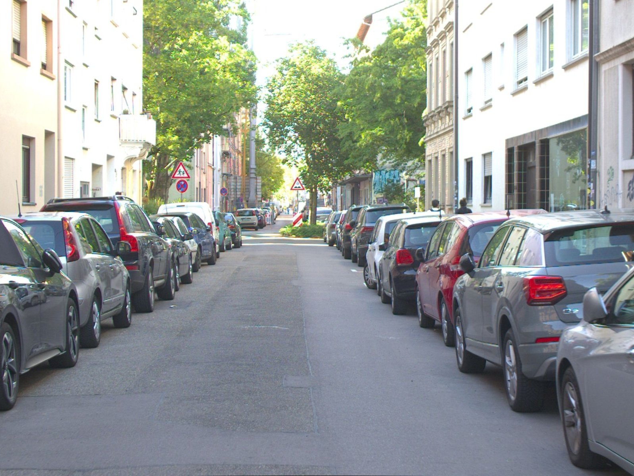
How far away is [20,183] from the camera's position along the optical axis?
30955 millimetres

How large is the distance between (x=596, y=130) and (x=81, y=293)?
46.5ft

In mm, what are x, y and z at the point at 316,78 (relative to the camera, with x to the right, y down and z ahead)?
(-44, -8568, 73624)

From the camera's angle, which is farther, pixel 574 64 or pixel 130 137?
pixel 130 137

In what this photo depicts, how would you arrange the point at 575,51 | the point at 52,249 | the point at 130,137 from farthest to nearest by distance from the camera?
the point at 130,137
the point at 575,51
the point at 52,249

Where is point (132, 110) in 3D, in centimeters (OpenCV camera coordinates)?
(-696, -478, 5106)

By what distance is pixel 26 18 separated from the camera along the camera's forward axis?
31.4 m

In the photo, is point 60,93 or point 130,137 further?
point 130,137

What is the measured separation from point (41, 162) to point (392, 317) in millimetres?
16967

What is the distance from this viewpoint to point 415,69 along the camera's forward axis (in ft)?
194

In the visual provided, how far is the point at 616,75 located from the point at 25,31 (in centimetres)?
1436

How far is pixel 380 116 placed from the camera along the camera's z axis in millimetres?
60274

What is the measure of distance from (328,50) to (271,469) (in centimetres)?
6882

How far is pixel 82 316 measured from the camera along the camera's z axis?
522 inches

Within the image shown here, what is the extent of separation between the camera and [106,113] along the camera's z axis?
44.2m

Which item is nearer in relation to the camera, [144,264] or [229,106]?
[144,264]

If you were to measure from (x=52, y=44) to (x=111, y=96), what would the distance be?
11431mm

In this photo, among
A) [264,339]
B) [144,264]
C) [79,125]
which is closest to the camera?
[264,339]

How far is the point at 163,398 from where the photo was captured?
10.9m

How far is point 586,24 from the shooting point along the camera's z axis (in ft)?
88.4

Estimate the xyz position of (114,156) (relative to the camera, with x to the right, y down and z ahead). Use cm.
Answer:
(-692, -275, 4627)

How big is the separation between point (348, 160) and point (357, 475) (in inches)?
2591

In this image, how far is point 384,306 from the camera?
21.8 meters
